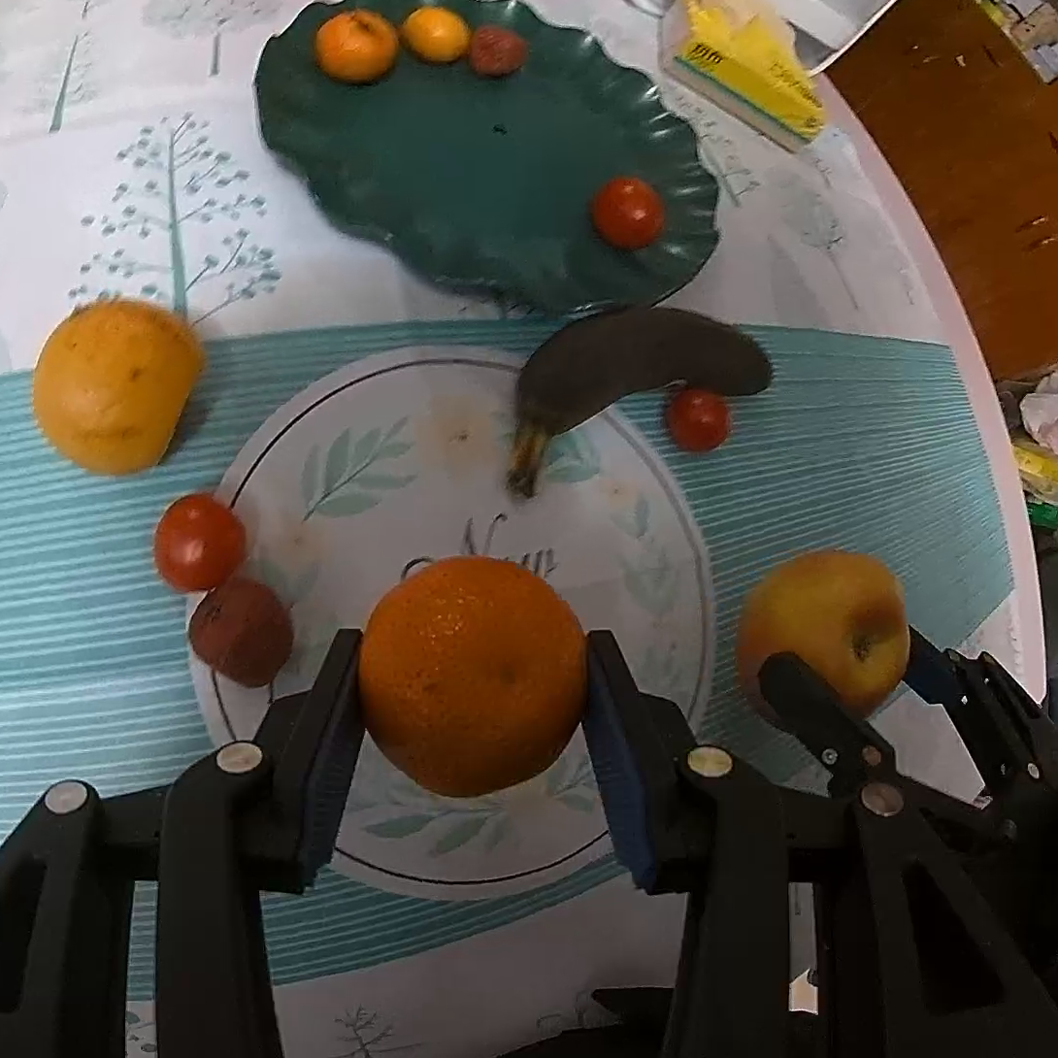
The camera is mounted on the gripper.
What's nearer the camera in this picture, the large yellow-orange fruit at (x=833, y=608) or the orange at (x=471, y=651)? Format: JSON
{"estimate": "orange"}
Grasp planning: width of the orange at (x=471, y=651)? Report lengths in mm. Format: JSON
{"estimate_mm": 40}
